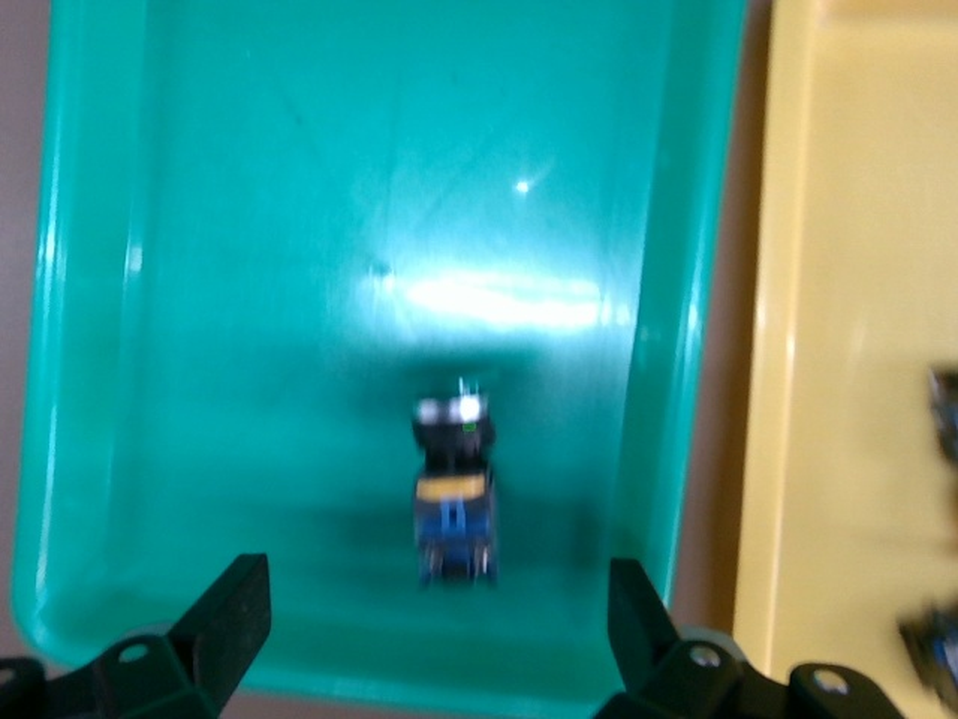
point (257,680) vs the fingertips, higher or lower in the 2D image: lower
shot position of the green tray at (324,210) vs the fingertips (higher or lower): higher
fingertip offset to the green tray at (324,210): 5.4cm to the left, 11.3cm up, 8.8cm forward
